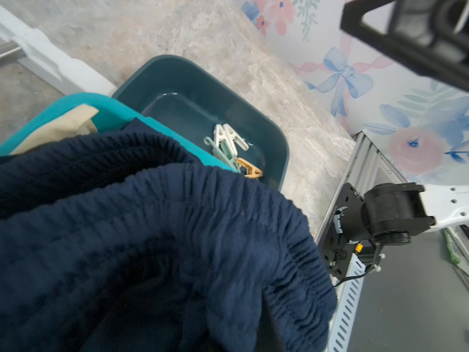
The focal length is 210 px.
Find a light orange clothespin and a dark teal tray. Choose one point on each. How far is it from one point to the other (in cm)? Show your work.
Light orange clothespin: at (245, 165), depth ≈ 35.3 cm
Dark teal tray: at (172, 91), depth ≈ 34.7 cm
Offset across the image ≈ 17.0 cm
Depth offset = 35.3 - 34.7 = 0.6 cm
Straight-line distance = √(offset across the image² + depth offset²) = √(17.0² + 0.6²) = 17.0 cm
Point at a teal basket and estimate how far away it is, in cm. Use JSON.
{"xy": [114, 114], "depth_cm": 19.6}
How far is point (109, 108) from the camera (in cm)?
19.3
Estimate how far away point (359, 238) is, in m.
0.387
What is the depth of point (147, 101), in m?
0.314
